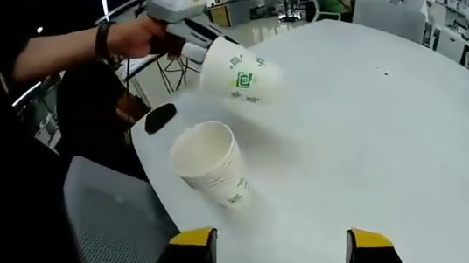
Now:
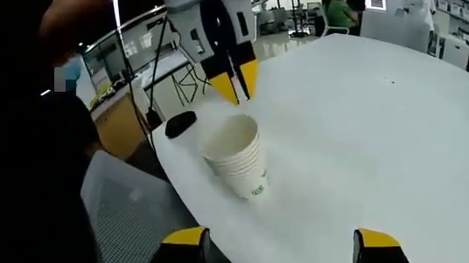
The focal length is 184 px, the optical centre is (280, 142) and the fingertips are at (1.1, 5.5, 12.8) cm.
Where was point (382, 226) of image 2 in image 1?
[373, 229]
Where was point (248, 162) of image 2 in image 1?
[223, 175]
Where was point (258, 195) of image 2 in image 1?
[236, 203]
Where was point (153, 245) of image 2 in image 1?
[136, 250]
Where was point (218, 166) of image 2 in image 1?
[190, 179]
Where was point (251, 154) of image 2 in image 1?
[225, 166]
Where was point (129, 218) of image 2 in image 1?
[109, 226]
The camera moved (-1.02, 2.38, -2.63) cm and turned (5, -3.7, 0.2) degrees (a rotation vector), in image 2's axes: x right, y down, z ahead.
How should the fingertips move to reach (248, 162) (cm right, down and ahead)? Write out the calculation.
Same point in image 1: (223, 175)
Lens distortion: small
With the camera's turn undone = (223, 175) rotated by (-5, 3.7, -0.2) degrees = (235, 191)
Shift in y = 191 - 162 = 29 px
Pixels from centre = 191 - 142 = 49 px
Depth = (focal length * move down - pixels from centre * move ahead) / shift = (184 * 2.38 - 49 * (-2.63)) / 29 = (437.92 - (-128.87)) / 29 = 566.79 / 29 = 19.5 cm
Right of the camera = (x - centre x) * depth / focal length = (248 - 280) * 19.5 / 184 = -3.4 cm
Down from the camera = (y - centre y) * depth / focal length = (162 - 142) * 19.5 / 184 = 2.1 cm
From the fingertips = (right, down, depth) - fingertips = (-3.4, 2.1, 19.5) - (1.1, 5.5, 12.8) = (-4.5, -3.4, 6.7) cm
Between the fingers? no
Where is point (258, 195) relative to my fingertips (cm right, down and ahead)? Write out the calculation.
Same point in image 1: (236, 203)
Lens distortion: too large to triangulate
Depth by eye ≈ 25.0 cm
Right of the camera ≈ -3.0 cm
Down from the camera ≈ 7.5 cm
From the fingertips = (right, down, depth) - fingertips = (-3.0, 7.5, 25.0) - (1.1, 5.5, 12.8) = (-4.1, 2.0, 12.2) cm
Between the fingers? no
